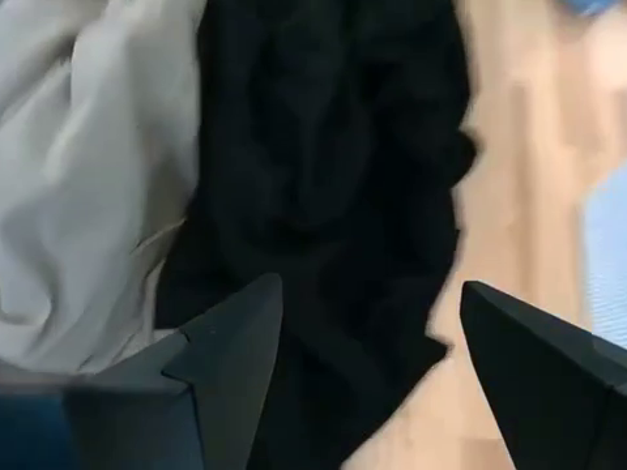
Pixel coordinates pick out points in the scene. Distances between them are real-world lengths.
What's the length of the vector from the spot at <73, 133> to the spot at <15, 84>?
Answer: approx 1.3 in
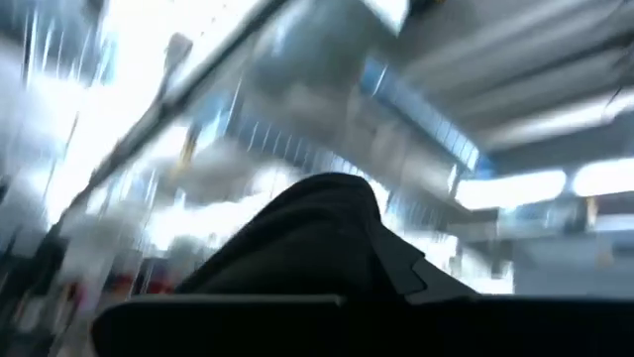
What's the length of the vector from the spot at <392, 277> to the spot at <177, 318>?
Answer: approx 1.7 in
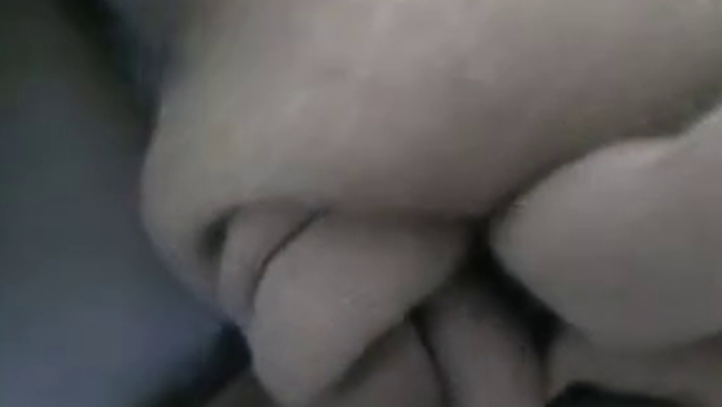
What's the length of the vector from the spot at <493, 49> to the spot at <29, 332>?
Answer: approx 3.6 in
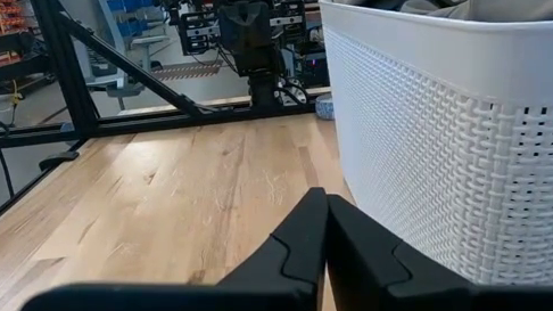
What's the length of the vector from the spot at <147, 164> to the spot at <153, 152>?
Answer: approx 2.1 in
